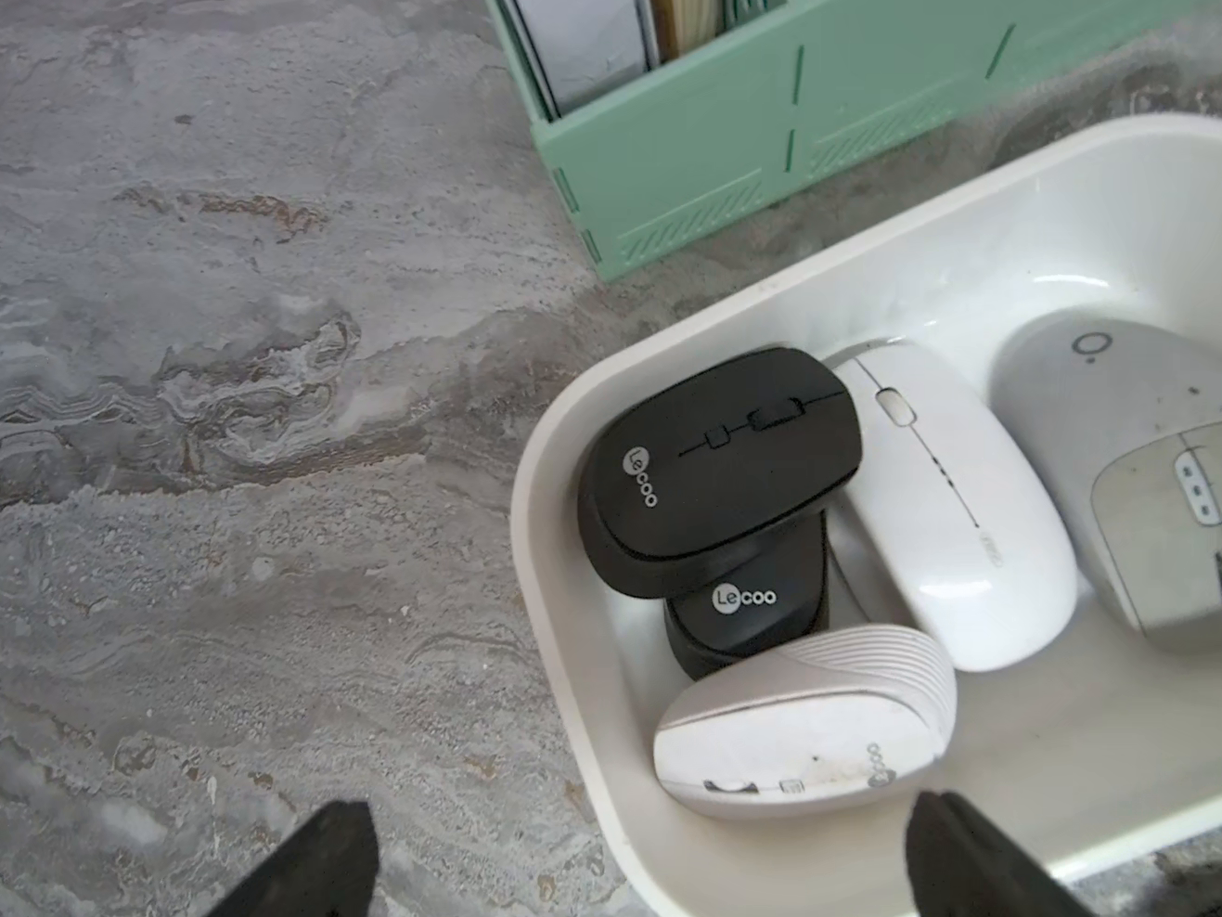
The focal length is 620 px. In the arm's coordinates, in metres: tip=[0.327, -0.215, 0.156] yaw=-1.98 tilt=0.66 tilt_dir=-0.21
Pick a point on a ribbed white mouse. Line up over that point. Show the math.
Ribbed white mouse: pixel (802, 729)
Where the gripper would land: (691, 701)
Error right in the image ≈ 0.033 m
Error up in the image ≈ -0.005 m
Image right, in the arm's axes = (cos(yaw), sin(yaw)) = (cos(-1.98), sin(-1.98)) = (-0.398, -0.917)
Image up, in the arm's axes = (-sin(yaw), cos(yaw)) = (0.917, -0.398)
Move = error right × image right + error up × image up = 0.033 × (-0.398, -0.917) + (-0.005) × (0.917, -0.398) = (-0.018, -0.028) m
Target = tip + move = (0.327, -0.215) + (-0.018, -0.028) = (0.309, -0.243) m
Length of the move = √((-0.018)² + (-0.028)²) = 0.033 m
Lined up to begin with (within 0.02 m)? 0.033 ≥ 0.02, so no
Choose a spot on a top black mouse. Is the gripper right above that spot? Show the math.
Top black mouse: pixel (715, 469)
Where the gripper would land: (691, 701)
Error right in the image ≈ 0.010 m
Error up in the image ≈ 0.065 m
Image right, in the arm's axes = (cos(yaw), sin(yaw)) = (cos(-1.98), sin(-1.98)) = (-0.398, -0.917)
Image up, in the arm's axes = (-sin(yaw), cos(yaw)) = (0.917, -0.398)
Move = error right × image right + error up × image up = 0.010 × (-0.398, -0.917) + 0.065 × (0.917, -0.398) = (0.056, -0.035) m
Target = tip + move = (0.327, -0.215) + (0.056, -0.035) = (0.383, -0.250) m
Length of the move = √(0.056² + (-0.035)²) = 0.066 m
Lined up (within 0.02 m)? 0.066 ≥ 0.02, so no
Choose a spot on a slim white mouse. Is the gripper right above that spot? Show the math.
Slim white mouse: pixel (957, 513)
Where the gripper would land: (691, 701)
Error right in the image ≈ 0.084 m
Error up in the image ≈ 0.054 m
Image right, in the arm's axes = (cos(yaw), sin(yaw)) = (cos(-1.98), sin(-1.98)) = (-0.398, -0.917)
Image up, in the arm's axes = (-sin(yaw), cos(yaw)) = (0.917, -0.398)
Move = error right × image right + error up × image up = 0.084 × (-0.398, -0.917) + 0.054 × (0.917, -0.398) = (0.016, -0.099) m
Target = tip + move = (0.327, -0.215) + (0.016, -0.099) = (0.343, -0.314) m
Length of the move = √(0.016² + (-0.099)²) = 0.100 m
Lined up (within 0.02 m)? 0.100 ≥ 0.02, so no
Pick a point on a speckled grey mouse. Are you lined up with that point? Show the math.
Speckled grey mouse: pixel (1164, 473)
Where the gripper would land: (691, 701)
Error right in the image ≈ 0.140 m
Error up in the image ≈ 0.063 m
Image right, in the arm's axes = (cos(yaw), sin(yaw)) = (cos(-1.98), sin(-1.98)) = (-0.398, -0.917)
Image up, in the arm's axes = (-sin(yaw), cos(yaw)) = (0.917, -0.398)
Move = error right × image right + error up × image up = 0.140 × (-0.398, -0.917) + 0.063 × (0.917, -0.398) = (0.002, -0.153) m
Target = tip + move = (0.327, -0.215) + (0.002, -0.153) = (0.329, -0.368) m
Length of the move = √(0.002² + (-0.153)²) = 0.153 m
Lined up (within 0.02 m)? 0.153 ≥ 0.02, so no
